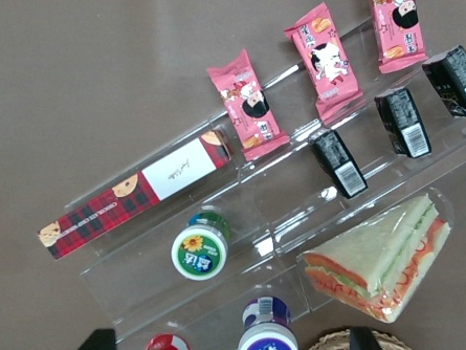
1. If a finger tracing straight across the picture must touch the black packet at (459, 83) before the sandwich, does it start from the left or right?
right
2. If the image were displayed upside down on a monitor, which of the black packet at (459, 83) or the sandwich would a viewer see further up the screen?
the sandwich
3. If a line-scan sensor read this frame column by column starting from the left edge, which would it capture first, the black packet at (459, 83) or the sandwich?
the sandwich
